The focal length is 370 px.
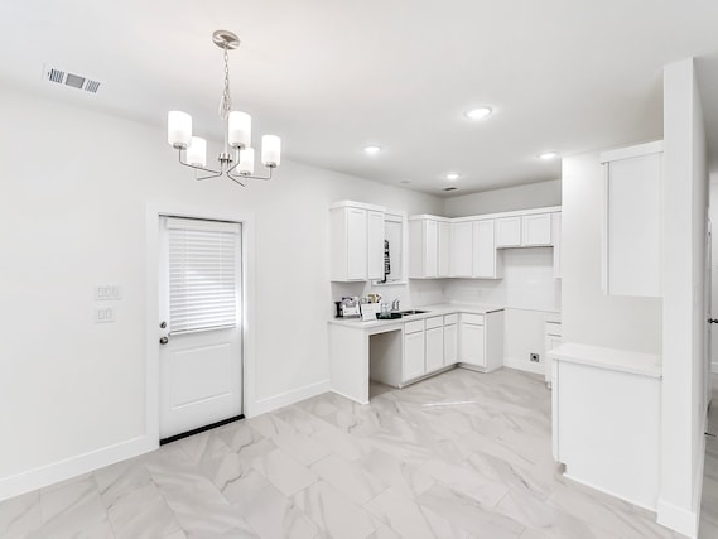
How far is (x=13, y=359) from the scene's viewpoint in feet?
7.97

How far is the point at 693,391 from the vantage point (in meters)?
2.19

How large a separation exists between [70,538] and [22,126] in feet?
8.49

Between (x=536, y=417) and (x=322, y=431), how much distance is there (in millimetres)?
2092

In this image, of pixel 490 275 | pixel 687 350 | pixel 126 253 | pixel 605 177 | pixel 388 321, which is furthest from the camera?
pixel 490 275

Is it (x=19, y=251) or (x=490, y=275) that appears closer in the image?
(x=19, y=251)

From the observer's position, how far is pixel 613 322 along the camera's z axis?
3.59 m

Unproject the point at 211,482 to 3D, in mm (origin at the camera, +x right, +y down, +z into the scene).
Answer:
(-1032, 1489, 2576)

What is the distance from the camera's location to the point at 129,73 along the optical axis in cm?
224

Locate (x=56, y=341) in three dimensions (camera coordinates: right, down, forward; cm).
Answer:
(-215, 51, 259)

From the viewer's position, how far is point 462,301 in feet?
19.9

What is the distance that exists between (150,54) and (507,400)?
4.36 metres

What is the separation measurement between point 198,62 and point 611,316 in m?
3.98

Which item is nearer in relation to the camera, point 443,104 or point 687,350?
point 687,350

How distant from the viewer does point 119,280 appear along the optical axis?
2.86 m

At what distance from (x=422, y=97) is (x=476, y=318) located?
11.2 ft

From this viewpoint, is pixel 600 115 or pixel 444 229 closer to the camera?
pixel 600 115

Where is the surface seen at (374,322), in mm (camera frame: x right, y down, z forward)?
(170, 607, 4263)

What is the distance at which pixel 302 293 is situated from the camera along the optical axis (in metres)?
4.16

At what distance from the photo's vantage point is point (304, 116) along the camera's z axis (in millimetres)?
2911

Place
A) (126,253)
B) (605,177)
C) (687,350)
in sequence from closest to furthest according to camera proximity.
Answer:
1. (687,350)
2. (605,177)
3. (126,253)

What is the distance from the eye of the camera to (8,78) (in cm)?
228

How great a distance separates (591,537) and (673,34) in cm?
269
